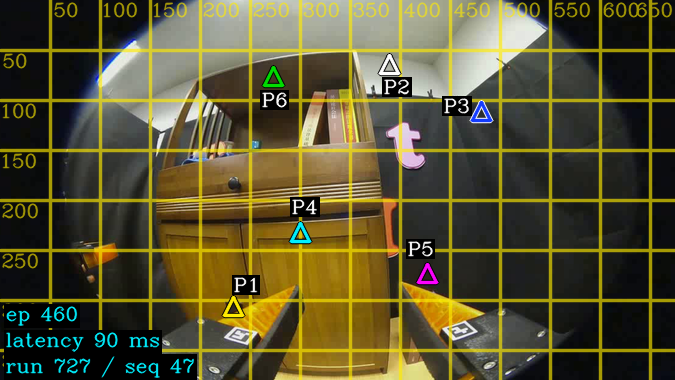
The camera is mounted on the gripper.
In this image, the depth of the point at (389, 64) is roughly 184 centimeters.
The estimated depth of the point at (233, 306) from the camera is 32 centimeters.
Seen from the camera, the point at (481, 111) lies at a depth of 82 centimeters.
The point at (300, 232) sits 34 centimeters from the camera.
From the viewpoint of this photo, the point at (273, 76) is 57 centimeters away.
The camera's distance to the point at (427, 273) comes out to 83 centimeters.
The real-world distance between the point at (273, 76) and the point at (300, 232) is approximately 63 centimeters.
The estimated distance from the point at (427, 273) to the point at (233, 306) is 88 centimeters.
